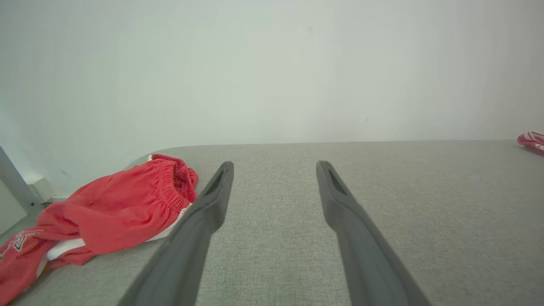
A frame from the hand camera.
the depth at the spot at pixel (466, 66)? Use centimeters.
54

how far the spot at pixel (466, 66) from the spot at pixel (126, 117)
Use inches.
39

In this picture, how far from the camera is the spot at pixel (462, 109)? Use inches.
23

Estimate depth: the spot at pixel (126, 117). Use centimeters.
62

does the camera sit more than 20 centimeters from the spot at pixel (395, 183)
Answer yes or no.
yes

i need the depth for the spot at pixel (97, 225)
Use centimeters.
21

